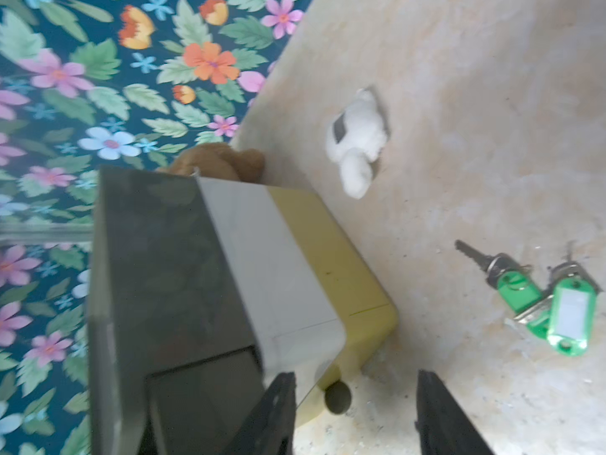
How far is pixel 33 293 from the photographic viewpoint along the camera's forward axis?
2.568 ft

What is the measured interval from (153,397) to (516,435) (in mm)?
240

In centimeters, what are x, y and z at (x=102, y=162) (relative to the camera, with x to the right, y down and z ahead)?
(-40.4, -12.5, 65.3)

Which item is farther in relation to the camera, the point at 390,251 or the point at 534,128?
the point at 390,251

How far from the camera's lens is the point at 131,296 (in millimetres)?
182

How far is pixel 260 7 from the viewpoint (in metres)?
0.428

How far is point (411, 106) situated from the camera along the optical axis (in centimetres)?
26.1

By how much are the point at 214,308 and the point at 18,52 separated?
1.610ft

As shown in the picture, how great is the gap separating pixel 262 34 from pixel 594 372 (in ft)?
1.782

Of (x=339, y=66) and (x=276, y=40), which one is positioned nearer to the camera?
(x=339, y=66)

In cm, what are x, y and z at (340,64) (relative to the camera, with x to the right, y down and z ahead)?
(4.9, -18.8, 34.5)

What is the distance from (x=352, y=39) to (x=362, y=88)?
6.5cm

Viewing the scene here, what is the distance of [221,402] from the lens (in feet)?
0.520

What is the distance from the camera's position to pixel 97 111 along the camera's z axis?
54.8 centimetres

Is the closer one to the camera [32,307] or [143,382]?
[143,382]

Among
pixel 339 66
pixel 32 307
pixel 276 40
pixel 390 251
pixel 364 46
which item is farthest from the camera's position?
pixel 32 307

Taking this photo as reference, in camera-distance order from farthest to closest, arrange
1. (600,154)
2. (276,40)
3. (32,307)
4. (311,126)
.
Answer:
1. (32,307)
2. (276,40)
3. (311,126)
4. (600,154)

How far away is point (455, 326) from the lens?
22.2 cm

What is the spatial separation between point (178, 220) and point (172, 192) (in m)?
0.034

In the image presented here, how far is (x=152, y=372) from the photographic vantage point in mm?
157

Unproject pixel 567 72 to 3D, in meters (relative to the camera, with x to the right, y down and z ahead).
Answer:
(0.178, -0.098, 0.163)

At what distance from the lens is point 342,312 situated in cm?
23.8

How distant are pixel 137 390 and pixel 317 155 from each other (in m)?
0.298
